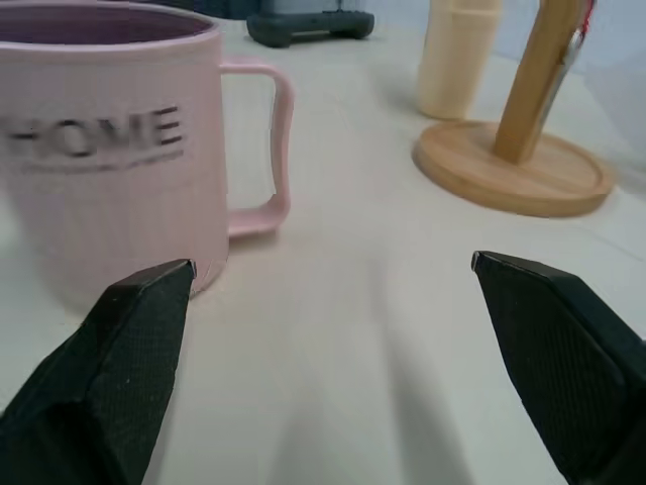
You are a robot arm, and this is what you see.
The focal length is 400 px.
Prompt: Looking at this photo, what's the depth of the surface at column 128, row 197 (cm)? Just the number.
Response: 13

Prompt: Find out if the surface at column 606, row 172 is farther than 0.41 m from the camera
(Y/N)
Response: N

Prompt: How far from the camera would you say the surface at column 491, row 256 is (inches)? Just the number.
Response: 4

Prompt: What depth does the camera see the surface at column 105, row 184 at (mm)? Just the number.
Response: 124

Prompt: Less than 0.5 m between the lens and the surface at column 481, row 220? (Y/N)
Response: Y

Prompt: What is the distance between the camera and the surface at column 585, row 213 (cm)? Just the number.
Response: 25

